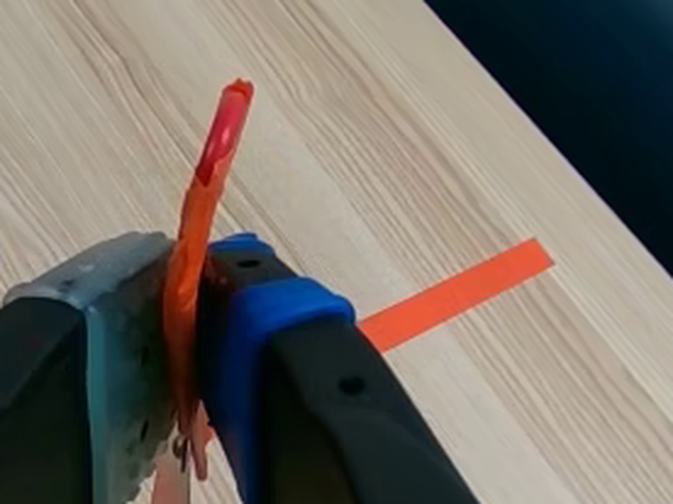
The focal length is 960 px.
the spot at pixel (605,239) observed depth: 563 mm
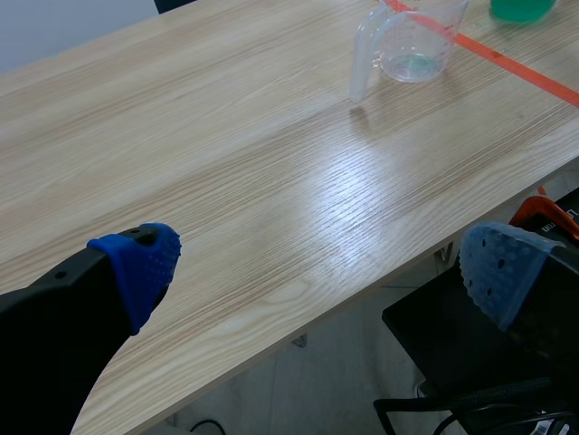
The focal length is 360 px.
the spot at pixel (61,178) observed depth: 390 mm
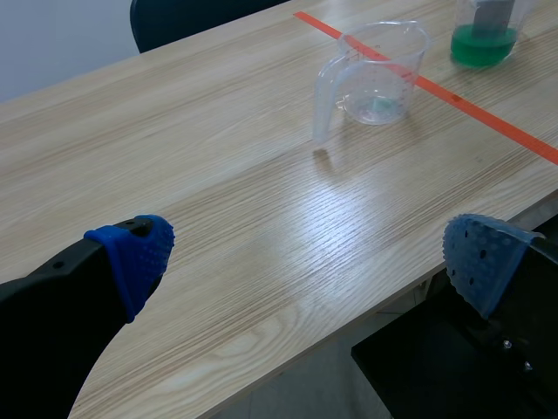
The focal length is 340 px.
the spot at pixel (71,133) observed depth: 471 mm
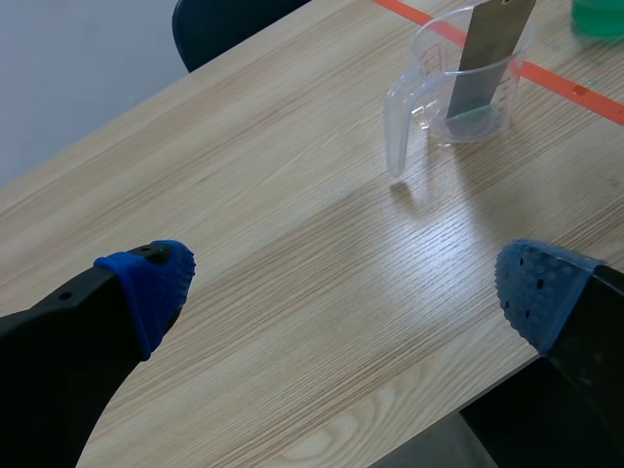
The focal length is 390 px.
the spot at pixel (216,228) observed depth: 394 mm
